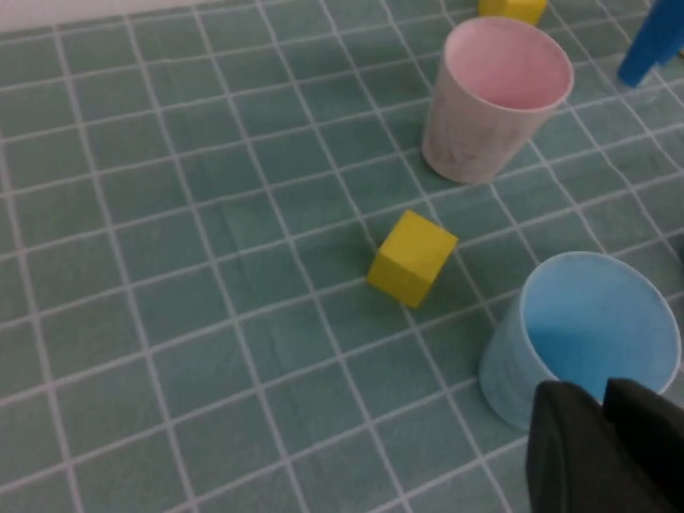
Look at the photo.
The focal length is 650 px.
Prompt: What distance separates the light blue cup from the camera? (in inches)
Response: Roughly 13.6 inches.

